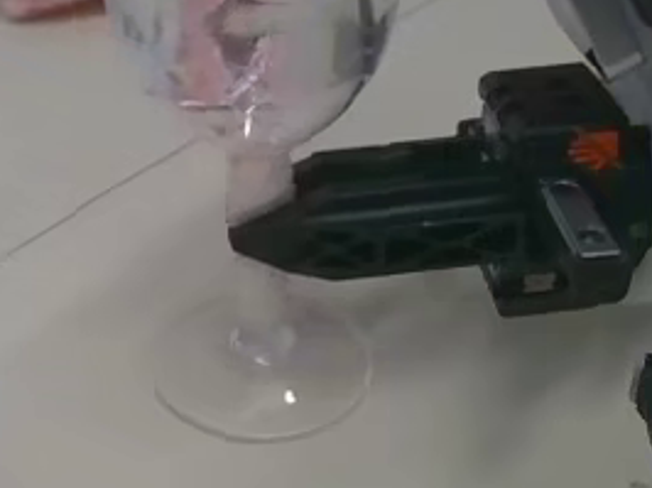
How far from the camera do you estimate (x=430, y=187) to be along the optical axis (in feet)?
0.800

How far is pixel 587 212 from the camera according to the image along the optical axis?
8.91 inches

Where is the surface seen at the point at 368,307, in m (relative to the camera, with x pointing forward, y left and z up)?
(0.315, -0.013, -0.021)

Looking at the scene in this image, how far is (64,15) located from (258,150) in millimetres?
353

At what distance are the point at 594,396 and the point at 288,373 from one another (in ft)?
0.290

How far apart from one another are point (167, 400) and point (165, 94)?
0.341ft

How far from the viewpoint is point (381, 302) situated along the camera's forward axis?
12.51 inches

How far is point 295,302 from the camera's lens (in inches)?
12.52

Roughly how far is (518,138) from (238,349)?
0.364 feet

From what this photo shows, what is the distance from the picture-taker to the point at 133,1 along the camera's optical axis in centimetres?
20.3

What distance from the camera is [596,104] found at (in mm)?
243

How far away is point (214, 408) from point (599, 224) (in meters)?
0.119

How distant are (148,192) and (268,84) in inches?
7.07

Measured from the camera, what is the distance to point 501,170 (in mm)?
245

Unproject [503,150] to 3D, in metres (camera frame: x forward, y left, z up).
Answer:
(0.246, -0.043, 0.023)

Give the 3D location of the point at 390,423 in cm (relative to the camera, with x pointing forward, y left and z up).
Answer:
(27.3, -1.8, -5.1)

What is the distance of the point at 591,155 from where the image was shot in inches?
9.23

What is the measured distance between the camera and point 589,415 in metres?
0.276
